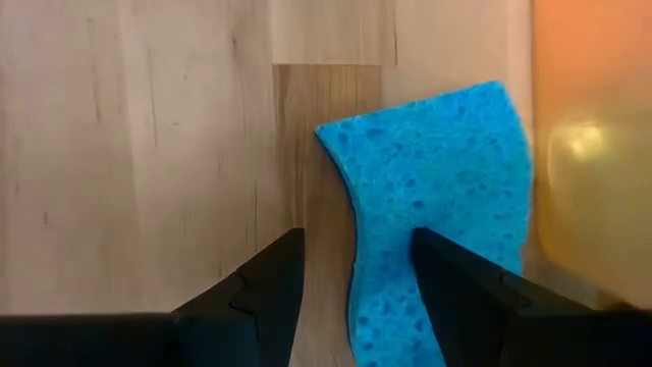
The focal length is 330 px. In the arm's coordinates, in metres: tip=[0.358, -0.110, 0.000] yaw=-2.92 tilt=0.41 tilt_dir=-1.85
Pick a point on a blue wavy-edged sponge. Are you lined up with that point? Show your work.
Blue wavy-edged sponge: at (438, 204)
Where the gripper would land: (364, 241)
Error right in the picture ≈ 0.022 m
Error up in the picture ≈ 0.012 m
Picture right, in the arm's axes = (cos(yaw), sin(yaw)) = (cos(-2.92), sin(-2.92)) = (-0.976, -0.220)
Picture up, in the arm's axes = (-sin(yaw), cos(yaw)) = (0.220, -0.976)
Move = error right × picture right + error up × picture up = 0.022 × (-0.976, -0.220) + 0.012 × (0.220, -0.976) = (-0.019, -0.017) m
New position = tip + move = (0.358, -0.110) + (-0.019, -0.017) = (0.339, -0.127) m
Distance to move = √((-0.019)² + (-0.017)²) = 0.025 m
Lined up (within 0.02 m)? 0.025 ≥ 0.02, so no
